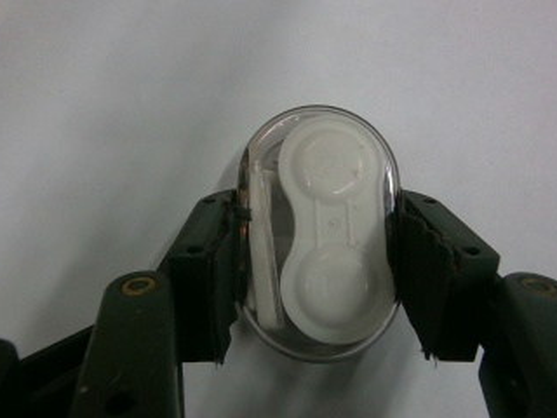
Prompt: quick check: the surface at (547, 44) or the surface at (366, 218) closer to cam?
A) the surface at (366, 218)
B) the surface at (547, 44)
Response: A)

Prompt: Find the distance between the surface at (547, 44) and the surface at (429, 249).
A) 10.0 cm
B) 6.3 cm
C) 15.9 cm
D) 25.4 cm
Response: A)

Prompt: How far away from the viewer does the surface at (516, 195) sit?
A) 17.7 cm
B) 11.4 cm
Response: B)

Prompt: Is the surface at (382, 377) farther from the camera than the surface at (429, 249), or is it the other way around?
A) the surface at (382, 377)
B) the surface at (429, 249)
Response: A)

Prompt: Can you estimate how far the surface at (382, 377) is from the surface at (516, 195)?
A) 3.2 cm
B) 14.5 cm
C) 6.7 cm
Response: C)

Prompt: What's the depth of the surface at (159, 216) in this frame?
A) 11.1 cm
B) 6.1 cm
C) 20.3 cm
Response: A)

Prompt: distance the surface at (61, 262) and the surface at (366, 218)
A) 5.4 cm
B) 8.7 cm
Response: B)

